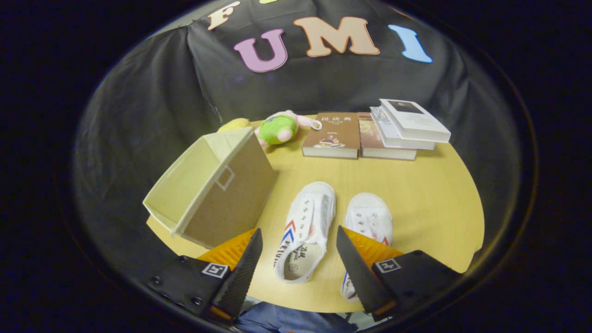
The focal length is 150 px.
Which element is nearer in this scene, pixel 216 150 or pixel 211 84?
pixel 216 150

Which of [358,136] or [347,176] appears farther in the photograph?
[358,136]

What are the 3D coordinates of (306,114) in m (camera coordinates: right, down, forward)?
(0.044, -0.400, 0.845)

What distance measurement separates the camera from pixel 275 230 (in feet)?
0.979

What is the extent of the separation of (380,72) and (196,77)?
3.676 ft

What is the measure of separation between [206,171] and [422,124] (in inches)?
25.53

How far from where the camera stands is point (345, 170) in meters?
0.387

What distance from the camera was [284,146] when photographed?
519 mm

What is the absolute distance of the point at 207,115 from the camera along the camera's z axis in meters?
0.834

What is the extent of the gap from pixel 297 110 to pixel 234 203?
768 mm

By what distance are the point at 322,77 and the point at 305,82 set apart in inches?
3.89

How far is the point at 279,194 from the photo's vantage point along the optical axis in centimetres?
36.8

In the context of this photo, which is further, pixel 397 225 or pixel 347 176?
pixel 347 176

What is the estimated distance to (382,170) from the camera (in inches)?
14.18

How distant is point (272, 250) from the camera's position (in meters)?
0.264

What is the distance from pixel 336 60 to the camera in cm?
53.8

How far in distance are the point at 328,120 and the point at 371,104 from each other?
368 mm

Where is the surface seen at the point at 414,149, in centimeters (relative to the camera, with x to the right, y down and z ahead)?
(32.0, -7.5, 33.1)

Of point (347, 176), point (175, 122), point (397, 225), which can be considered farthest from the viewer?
point (175, 122)

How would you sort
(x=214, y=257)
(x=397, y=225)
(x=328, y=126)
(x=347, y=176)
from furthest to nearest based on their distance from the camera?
(x=328, y=126)
(x=347, y=176)
(x=397, y=225)
(x=214, y=257)

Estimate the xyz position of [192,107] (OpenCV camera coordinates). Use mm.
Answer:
(-682, -477, 695)

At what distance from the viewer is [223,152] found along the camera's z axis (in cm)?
38.5

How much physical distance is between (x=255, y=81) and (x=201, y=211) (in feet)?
2.835
